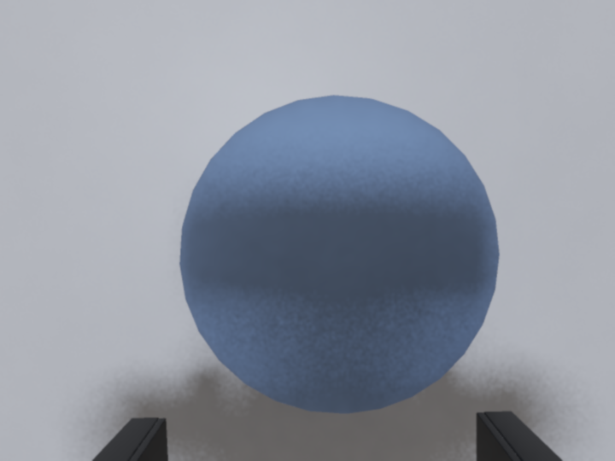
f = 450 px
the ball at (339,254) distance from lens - 6.6cm.
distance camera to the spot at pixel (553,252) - 13.4cm.
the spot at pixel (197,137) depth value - 13.0cm.
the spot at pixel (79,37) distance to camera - 12.7cm.
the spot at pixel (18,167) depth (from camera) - 13.0cm.
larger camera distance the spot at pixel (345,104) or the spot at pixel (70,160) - The spot at pixel (70,160).
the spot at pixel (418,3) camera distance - 12.8cm.
